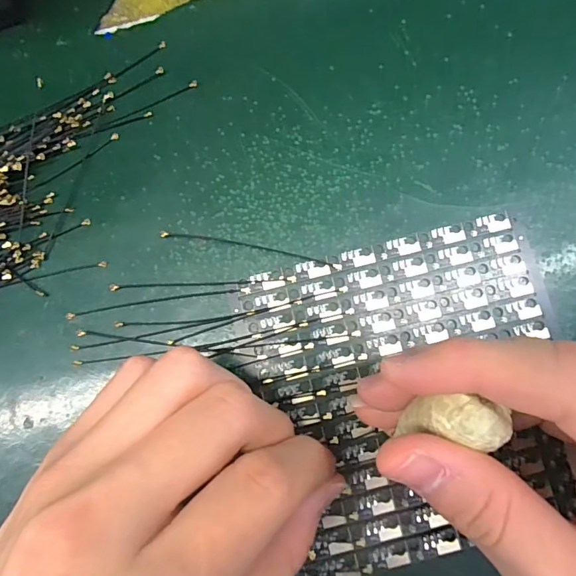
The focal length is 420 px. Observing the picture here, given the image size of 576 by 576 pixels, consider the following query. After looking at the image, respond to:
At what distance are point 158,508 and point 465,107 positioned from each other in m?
0.196

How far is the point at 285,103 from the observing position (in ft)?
0.625

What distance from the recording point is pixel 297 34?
0.195 m

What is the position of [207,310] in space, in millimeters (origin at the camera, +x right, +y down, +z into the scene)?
(-34, 9, 176)

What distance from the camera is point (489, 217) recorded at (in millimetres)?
180

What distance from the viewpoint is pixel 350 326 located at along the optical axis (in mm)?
173

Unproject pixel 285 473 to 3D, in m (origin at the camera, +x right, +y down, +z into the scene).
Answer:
(-0.001, 0.051, 0.114)

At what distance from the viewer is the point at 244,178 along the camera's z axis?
186 mm

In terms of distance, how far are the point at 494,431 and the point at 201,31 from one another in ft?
0.664

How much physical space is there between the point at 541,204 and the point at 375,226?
7.3 cm

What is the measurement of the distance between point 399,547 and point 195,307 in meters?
0.124

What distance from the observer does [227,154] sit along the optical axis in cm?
18.7

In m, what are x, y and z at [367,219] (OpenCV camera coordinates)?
(0.035, -0.030, 0.182)

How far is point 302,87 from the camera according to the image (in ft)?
0.628

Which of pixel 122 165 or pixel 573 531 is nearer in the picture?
pixel 573 531

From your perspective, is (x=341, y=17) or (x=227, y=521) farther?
(x=341, y=17)

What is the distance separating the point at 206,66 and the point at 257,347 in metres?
0.132

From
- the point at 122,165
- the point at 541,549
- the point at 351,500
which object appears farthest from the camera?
the point at 122,165

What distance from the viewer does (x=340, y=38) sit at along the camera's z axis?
194mm

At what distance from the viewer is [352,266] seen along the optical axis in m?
0.177

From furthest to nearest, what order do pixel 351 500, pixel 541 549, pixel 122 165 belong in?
pixel 122 165 → pixel 351 500 → pixel 541 549

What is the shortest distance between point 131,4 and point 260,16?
61mm
